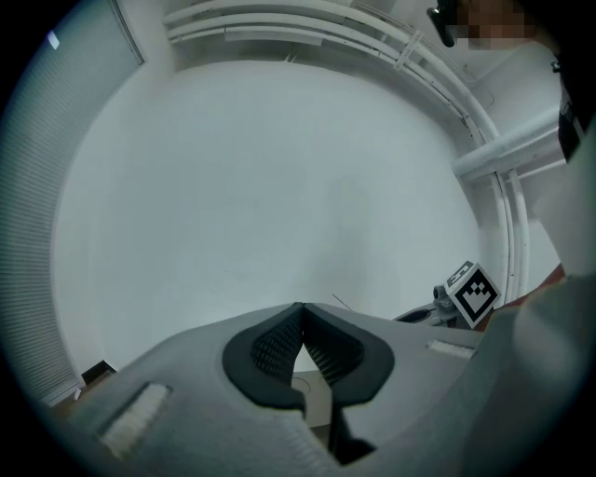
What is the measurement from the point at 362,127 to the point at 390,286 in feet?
2.929

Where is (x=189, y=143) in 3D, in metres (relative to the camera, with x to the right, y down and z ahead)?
(-0.538, -0.464, 0.514)

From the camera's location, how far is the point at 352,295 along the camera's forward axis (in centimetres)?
55.9

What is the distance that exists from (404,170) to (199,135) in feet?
3.732

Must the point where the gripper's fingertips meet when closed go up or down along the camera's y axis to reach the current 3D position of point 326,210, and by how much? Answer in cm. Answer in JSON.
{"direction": "up", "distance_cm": 16.5}

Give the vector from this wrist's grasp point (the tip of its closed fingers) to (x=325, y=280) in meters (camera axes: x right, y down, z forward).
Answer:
(0.101, 0.126, 0.439)

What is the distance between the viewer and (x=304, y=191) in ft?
1.871

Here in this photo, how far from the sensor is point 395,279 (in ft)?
1.959

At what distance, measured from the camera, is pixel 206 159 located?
0.521m

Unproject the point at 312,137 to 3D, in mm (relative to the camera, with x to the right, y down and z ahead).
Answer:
(68, -486, 603)

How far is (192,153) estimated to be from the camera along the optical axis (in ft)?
1.683

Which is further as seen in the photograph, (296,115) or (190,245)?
(296,115)

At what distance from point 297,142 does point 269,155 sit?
15.2cm

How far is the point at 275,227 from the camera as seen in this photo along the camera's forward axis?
21.26 inches

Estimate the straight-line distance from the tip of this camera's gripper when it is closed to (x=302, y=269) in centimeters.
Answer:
43.7

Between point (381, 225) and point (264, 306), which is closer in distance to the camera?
point (264, 306)

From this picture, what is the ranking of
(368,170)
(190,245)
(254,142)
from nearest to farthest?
1. (190,245)
2. (254,142)
3. (368,170)

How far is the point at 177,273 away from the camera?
1.519ft

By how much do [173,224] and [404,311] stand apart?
46.67 inches

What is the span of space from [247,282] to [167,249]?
379mm

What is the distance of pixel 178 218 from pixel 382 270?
931 mm

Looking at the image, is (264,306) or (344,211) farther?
(344,211)

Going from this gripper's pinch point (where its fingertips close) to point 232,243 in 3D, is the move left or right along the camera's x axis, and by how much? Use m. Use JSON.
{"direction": "left", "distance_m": 0.262}

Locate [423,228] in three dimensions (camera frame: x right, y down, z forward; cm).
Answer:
(72.1, -4.6, 65.5)

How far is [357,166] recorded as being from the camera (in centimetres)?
62.1

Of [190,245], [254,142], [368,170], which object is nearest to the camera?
[190,245]

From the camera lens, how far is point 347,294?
55.6cm
